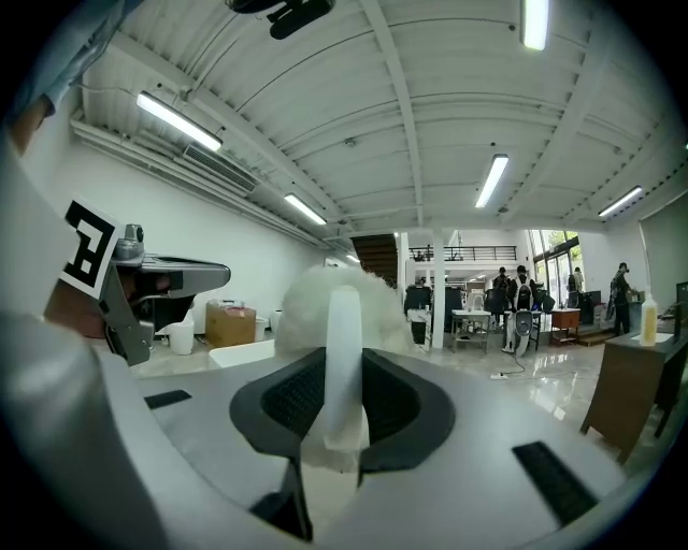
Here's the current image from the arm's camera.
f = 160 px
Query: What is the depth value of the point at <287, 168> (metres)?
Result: Depth: 2.03 metres.
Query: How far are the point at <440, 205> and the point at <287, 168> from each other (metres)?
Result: roughly 2.83 metres
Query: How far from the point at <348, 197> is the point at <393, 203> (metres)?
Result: About 0.92 metres apart.
